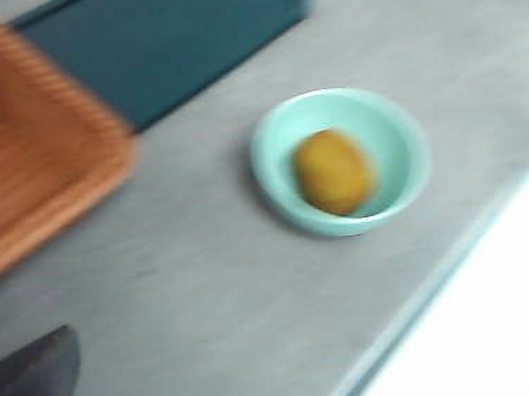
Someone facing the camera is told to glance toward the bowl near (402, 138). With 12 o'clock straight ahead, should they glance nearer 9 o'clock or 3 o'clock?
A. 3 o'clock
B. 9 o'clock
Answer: B
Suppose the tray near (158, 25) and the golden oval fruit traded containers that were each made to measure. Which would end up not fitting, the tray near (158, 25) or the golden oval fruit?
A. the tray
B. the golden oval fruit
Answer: A
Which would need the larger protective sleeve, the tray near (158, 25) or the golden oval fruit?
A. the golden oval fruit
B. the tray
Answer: B
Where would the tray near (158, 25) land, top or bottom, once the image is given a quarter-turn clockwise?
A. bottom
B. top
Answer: B
